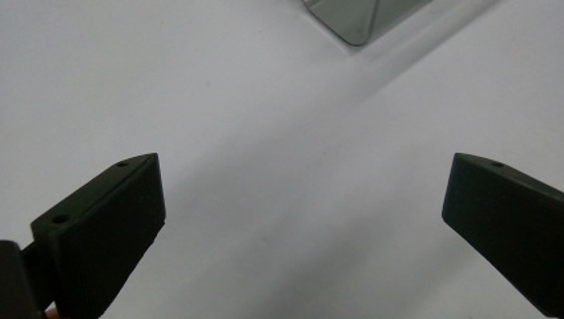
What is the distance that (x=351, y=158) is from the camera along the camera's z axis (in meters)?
0.141

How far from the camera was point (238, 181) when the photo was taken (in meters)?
0.143

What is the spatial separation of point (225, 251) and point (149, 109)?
0.307ft

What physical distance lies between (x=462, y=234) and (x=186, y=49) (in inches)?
6.81

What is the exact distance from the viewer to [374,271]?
0.122m

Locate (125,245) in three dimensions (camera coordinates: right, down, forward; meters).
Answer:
(-0.039, 0.021, 0.071)

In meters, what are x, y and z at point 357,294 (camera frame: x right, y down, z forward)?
(0.032, 0.056, 0.119)

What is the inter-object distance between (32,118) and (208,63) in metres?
0.111

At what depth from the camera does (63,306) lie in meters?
0.056

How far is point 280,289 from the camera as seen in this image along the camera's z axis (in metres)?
0.123

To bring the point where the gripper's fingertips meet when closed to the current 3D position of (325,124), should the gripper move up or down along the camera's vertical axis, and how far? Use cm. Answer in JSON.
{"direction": "up", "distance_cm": 2.5}

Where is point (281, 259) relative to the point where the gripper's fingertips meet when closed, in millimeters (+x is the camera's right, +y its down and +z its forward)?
(-10, 38, 15)

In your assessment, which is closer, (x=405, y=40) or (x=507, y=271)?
(x=507, y=271)

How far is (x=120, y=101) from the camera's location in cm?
17.0

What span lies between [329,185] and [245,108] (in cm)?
6.2

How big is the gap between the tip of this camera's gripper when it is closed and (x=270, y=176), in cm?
3.4

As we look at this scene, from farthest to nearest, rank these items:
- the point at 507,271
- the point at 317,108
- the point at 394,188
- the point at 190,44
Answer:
1. the point at 190,44
2. the point at 317,108
3. the point at 394,188
4. the point at 507,271

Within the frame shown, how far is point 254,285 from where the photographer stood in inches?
4.92

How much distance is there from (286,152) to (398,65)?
0.260 feet

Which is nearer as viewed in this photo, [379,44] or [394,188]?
[394,188]

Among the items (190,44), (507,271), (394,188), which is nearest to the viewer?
(507,271)

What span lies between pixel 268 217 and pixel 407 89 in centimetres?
9.9

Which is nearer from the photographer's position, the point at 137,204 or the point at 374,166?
the point at 137,204

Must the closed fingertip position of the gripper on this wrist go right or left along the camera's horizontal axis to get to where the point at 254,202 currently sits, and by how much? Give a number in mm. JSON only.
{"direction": "left", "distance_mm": 23}

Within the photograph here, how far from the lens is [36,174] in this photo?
15.7 centimetres

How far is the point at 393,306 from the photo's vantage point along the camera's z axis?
0.381 feet

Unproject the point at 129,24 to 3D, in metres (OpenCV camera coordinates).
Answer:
(-0.102, -0.091, 0.193)
